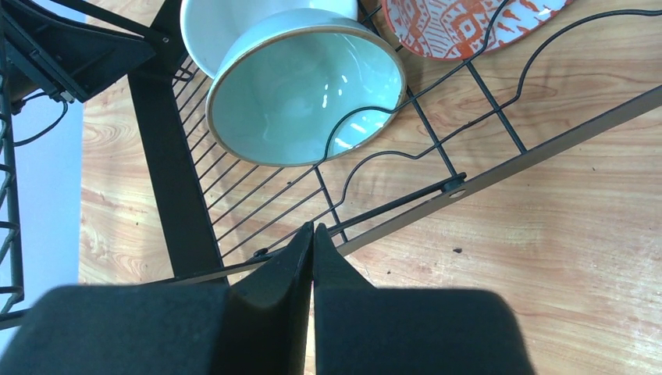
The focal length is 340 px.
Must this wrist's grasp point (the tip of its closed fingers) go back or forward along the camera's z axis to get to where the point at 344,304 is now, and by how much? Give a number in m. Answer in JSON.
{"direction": "back", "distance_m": 0.115}

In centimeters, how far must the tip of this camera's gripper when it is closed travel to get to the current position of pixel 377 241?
11.6

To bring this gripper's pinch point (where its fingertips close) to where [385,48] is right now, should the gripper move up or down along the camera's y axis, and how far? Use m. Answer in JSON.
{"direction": "up", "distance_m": 0.095}

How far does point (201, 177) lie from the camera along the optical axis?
0.393 m

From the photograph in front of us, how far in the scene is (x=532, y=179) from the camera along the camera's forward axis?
194mm

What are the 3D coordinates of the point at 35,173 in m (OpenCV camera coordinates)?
(-0.558, -0.024, 0.634)

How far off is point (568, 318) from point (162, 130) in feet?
1.286

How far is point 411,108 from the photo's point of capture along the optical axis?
0.239 m

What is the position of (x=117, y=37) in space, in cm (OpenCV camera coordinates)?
(-20.4, -14.4, 32.2)

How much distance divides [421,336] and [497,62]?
0.218m

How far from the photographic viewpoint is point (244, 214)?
1.148 ft

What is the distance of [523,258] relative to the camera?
0.644 feet

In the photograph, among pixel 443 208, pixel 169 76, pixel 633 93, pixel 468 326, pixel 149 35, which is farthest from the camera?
pixel 169 76

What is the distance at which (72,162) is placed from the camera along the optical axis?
0.670 meters

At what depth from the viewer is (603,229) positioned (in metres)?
0.174

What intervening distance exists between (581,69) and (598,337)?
142mm

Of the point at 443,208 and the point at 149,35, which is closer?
the point at 443,208

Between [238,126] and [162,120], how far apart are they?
8.06 inches

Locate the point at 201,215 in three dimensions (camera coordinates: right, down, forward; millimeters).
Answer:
(-141, 33, 371)

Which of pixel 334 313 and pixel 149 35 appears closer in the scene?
pixel 334 313

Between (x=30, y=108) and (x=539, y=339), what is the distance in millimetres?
831

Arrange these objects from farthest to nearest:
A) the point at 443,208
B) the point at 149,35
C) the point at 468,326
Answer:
the point at 149,35, the point at 443,208, the point at 468,326

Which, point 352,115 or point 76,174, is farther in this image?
point 76,174

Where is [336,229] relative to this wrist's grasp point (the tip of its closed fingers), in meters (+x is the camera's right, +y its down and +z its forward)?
(0.013, 0.013, 0.102)

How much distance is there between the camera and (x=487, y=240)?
208 millimetres

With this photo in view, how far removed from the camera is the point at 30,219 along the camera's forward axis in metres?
0.637

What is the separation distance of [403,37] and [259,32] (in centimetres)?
11.0
